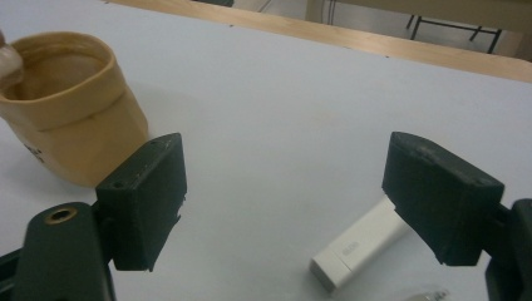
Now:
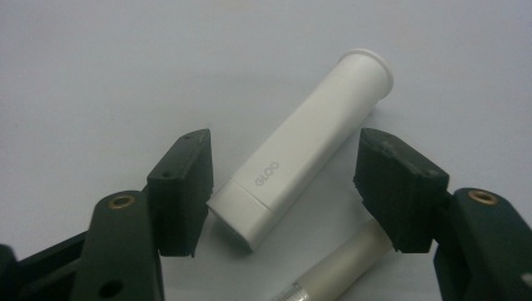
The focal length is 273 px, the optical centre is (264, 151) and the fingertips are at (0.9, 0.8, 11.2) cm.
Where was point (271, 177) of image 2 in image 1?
[353, 251]
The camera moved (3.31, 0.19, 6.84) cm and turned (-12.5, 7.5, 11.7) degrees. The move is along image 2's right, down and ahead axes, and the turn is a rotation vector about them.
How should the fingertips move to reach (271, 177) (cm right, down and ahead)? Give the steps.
Match in image 1: (353, 251)
Lens distortion: small
Without the rotation = (353, 251) rotated by (12.5, -7.5, -11.7) degrees = (323, 171)
Parallax in x = 323 - 271 = 52 px
Pixels from centre = 323 - 264 = 59 px
Depth = (focal length * move right - pixels from centre * move ahead) / parallax = (273 * 3.31 - 59 * 6.84) / 52 = (903.63 - 403.56) / 52 = 500.07 / 52 = 9.6 cm
Right of the camera = (x - centre x) * depth / focal length = (271 - 264) * 9.6 / 273 = 0.2 cm
Down from the camera = (y - centre y) * depth / focal length = (177 - 151) * 9.6 / 273 = 0.9 cm
Offset = (right, down, depth) - fingertips = (0.2, 0.9, 9.6) - (0.9, 0.8, 11.2) = (-0.7, 0.1, -1.6) cm
Would closing now pinch that exact spot? yes
